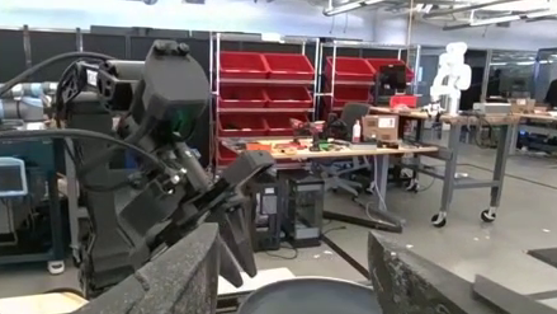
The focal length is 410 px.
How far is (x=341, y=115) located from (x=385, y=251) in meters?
3.713

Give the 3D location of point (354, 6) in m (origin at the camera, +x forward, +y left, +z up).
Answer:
(5.238, -0.936, 1.864)

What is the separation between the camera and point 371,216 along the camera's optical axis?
143.02 inches

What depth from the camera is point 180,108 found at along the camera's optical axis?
35.8cm

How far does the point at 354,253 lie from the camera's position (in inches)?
117.86

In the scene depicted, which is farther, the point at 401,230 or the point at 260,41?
the point at 260,41

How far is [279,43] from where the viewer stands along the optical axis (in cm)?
447.2

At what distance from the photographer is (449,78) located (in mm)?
3258

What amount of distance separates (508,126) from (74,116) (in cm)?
377.2

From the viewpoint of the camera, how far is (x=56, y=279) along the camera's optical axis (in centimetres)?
234.2

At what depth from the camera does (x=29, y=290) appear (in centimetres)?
220.6

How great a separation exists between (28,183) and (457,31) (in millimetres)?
5433

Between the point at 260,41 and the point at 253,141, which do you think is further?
the point at 260,41

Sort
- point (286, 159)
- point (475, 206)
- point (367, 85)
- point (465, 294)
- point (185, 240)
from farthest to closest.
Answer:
point (367, 85)
point (475, 206)
point (286, 159)
point (185, 240)
point (465, 294)

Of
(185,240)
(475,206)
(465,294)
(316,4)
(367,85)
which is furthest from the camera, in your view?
(316,4)

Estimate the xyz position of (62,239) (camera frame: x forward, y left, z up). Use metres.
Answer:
(2.528, 1.393, -0.532)

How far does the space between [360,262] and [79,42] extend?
3406 millimetres

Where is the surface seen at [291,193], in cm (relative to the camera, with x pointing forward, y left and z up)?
(302.9, -8.6, -27.2)

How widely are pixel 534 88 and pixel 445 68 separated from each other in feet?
10.933

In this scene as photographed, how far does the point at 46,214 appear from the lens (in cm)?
265.7

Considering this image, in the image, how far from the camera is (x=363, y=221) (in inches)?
138.14

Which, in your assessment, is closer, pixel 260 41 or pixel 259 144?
pixel 259 144

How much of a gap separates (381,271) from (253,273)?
33.9 centimetres
